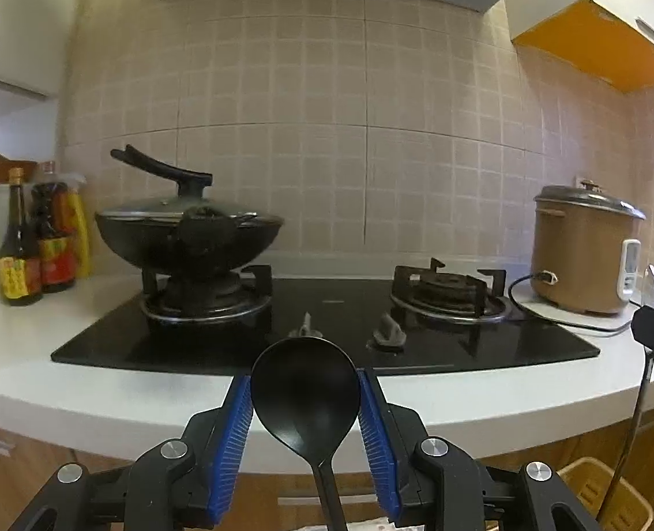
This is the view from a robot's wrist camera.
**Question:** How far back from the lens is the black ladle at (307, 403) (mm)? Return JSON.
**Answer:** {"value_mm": 114}

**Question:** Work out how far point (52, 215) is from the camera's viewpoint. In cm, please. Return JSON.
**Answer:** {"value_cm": 60.8}

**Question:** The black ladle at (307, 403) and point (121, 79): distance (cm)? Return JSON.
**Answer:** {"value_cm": 96.0}

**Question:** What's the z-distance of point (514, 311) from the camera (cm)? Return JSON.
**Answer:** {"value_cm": 56.7}

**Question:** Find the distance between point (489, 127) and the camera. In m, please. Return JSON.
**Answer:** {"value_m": 0.827}

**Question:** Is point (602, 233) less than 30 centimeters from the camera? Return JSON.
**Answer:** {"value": false}

